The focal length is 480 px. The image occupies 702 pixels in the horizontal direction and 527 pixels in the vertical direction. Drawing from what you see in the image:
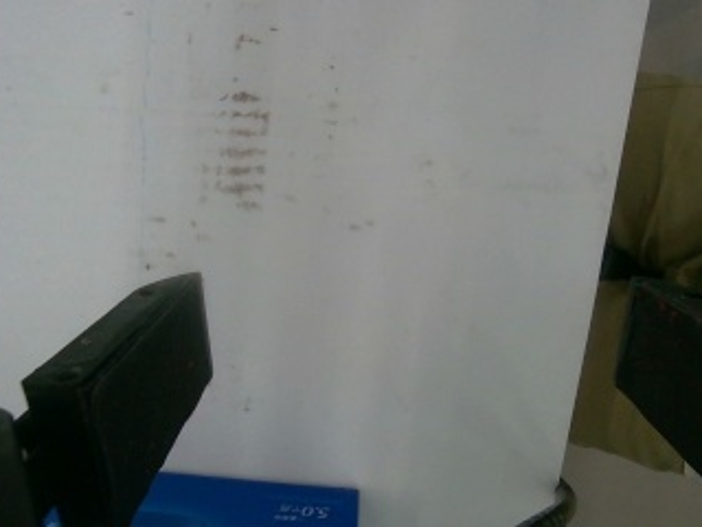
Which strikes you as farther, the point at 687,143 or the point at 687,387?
the point at 687,143

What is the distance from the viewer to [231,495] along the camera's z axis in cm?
30.0

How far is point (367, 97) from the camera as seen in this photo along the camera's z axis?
0.970ft

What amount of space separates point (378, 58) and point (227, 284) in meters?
0.171

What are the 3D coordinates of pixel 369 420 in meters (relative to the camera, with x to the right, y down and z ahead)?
(0.013, 0.107, 0.323)

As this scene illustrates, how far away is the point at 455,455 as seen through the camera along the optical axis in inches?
12.88

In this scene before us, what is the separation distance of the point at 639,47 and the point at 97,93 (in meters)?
0.338

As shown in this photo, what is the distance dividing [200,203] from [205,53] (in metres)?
0.090

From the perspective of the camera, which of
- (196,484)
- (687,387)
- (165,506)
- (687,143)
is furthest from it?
(687,143)

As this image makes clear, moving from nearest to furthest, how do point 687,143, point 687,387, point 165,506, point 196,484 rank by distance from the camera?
point 687,387 → point 165,506 → point 196,484 → point 687,143

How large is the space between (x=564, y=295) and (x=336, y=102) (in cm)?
19.5

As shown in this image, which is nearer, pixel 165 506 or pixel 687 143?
pixel 165 506

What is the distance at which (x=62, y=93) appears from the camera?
0.962 ft

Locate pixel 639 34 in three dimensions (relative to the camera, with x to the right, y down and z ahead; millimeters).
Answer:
(181, -144, 291)

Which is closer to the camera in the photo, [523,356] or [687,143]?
[523,356]

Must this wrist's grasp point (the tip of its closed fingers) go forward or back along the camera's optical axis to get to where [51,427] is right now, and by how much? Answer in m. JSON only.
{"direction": "back", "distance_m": 0.053}

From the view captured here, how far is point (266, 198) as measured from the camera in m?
0.303

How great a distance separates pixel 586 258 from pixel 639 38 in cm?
14.1

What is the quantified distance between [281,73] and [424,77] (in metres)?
0.088

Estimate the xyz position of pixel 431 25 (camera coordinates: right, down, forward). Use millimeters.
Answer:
(49, -146, 290)

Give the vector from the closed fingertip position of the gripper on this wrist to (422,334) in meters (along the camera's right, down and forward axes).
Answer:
(0.035, 0.040, 0.203)

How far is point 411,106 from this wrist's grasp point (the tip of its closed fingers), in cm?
21.3

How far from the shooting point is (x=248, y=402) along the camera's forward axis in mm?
320

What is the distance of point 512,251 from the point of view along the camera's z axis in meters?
0.309

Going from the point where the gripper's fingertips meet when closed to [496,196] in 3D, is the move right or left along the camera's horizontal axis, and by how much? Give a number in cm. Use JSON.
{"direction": "right", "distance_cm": 8.1}

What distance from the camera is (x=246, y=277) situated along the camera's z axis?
0.309 metres

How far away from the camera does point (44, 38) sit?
0.948ft
